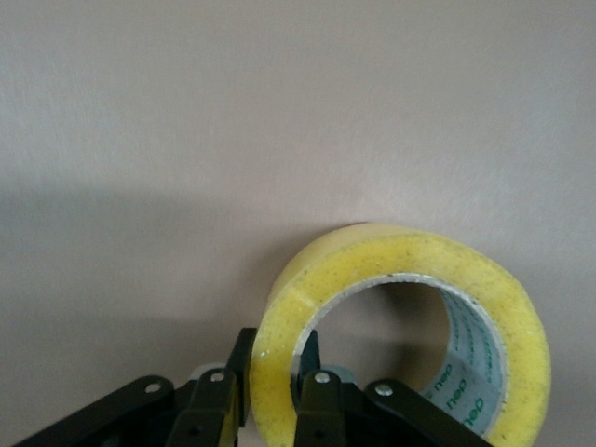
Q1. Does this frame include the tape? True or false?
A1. true

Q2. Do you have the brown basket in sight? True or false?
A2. false

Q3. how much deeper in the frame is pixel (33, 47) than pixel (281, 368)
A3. 0.033 m

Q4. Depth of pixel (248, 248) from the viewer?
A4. 0.171 m

